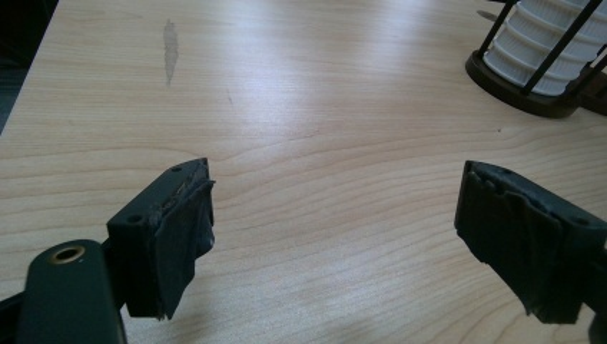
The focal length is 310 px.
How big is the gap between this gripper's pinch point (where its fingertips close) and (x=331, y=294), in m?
0.042

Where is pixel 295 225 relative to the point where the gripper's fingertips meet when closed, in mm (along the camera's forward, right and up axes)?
(26, -14, -18)

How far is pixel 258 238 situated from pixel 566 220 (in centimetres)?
10.1

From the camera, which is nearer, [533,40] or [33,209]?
[33,209]

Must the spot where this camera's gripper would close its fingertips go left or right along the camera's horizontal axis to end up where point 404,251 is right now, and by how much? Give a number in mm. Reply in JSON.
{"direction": "right", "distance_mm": 36}

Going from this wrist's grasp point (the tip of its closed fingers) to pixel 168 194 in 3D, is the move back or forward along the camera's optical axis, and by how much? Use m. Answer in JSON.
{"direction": "back", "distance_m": 0.039}

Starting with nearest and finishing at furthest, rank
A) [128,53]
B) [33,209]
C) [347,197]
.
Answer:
[33,209]
[347,197]
[128,53]

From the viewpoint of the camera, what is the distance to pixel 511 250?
76 millimetres

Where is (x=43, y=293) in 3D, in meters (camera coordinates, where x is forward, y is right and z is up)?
(0.052, -0.044, -0.021)

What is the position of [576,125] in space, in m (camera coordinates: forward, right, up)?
(0.278, 0.248, 0.041)

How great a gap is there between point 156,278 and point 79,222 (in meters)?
0.076

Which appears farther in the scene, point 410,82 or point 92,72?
point 410,82

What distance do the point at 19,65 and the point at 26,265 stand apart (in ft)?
4.402

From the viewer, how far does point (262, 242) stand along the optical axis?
0.424 feet

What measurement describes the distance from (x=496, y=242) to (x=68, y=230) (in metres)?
0.143

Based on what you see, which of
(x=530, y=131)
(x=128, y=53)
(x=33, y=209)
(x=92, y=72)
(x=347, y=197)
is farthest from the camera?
(x=530, y=131)

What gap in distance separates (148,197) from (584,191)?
0.868ft

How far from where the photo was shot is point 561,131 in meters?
0.263

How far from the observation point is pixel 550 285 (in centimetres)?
6.5

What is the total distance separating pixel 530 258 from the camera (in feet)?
0.230

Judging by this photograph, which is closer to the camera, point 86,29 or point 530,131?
point 86,29

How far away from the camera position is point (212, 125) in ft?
0.564

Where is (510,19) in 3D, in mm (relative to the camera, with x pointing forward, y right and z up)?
(275, 186, 136)

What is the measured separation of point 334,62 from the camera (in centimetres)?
25.8

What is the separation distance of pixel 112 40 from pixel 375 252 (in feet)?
0.708

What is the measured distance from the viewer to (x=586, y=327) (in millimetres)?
125

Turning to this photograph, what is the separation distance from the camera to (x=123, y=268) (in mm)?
65
